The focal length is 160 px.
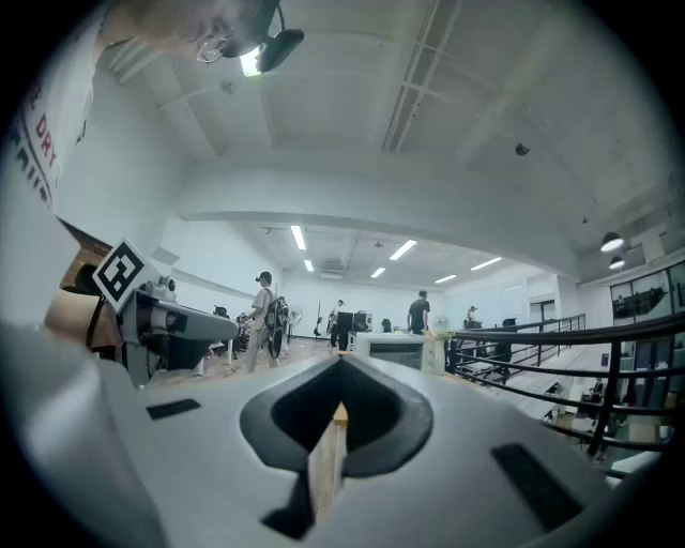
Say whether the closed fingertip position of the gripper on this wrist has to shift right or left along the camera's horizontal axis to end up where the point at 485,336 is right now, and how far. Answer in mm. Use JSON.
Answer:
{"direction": "right", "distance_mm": 1162}

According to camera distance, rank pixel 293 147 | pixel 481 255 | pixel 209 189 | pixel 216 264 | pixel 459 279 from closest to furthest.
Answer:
pixel 209 189 → pixel 293 147 → pixel 216 264 → pixel 481 255 → pixel 459 279

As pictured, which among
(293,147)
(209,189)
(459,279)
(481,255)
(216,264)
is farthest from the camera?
(459,279)

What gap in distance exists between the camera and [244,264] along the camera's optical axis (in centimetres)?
366.3

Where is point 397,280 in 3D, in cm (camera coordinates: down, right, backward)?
(21.0, 185.6, -552.3)

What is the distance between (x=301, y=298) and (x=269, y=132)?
4.73m

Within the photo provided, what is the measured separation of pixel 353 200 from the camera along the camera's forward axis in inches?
69.07

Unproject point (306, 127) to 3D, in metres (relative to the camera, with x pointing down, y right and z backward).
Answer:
(-2.018, -0.525, -1.725)

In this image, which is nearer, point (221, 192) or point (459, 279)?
point (221, 192)

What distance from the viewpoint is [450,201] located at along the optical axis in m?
1.89

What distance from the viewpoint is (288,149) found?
1852mm

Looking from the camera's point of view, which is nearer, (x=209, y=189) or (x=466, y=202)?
(x=209, y=189)

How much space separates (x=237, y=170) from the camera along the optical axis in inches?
67.74

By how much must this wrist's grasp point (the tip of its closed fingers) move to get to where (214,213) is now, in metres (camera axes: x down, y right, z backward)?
(-0.815, -1.606, -1.499)

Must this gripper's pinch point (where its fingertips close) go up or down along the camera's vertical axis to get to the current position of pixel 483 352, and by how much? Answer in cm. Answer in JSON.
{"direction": "down", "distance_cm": 125.4}

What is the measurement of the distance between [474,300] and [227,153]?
7121 millimetres

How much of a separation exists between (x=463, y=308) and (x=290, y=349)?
574.6 cm

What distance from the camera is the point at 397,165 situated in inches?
76.14

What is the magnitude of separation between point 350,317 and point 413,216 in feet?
8.86

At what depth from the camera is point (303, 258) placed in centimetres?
551.2

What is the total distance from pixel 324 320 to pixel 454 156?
5.44m

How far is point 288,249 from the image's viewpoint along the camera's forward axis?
5001 millimetres

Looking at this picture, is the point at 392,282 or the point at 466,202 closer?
the point at 466,202

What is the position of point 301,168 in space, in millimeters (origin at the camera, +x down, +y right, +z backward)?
(-1356, -556, -1798)

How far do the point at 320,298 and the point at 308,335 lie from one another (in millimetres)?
1365

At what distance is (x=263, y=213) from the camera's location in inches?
65.06

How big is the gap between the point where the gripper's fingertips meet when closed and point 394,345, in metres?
0.82
